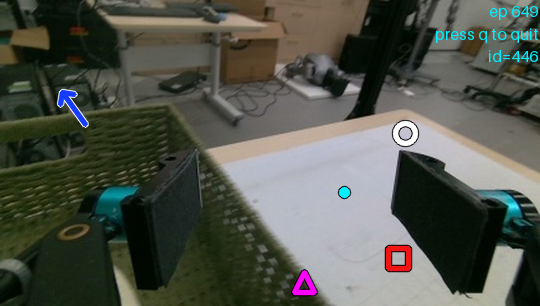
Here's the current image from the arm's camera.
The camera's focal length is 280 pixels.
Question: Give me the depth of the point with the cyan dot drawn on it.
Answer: 42.1 cm

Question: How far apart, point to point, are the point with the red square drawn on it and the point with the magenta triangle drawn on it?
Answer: 22.7 cm

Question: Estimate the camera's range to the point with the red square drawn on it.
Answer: 33.0 cm

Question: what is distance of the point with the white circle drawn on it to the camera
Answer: 62.7 cm

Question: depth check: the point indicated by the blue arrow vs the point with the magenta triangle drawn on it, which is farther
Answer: the point indicated by the blue arrow

